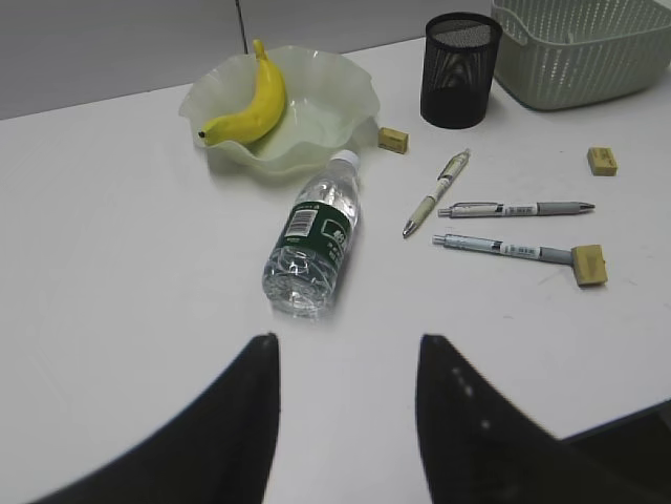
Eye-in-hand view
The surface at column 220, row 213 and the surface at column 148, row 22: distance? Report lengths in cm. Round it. 28cm.
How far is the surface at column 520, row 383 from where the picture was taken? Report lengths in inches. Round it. 15in.
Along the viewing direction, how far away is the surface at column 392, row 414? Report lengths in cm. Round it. 37cm.
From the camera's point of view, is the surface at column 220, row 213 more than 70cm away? No.
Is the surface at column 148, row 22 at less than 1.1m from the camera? Yes.
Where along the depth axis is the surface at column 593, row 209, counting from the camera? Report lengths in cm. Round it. 50cm.
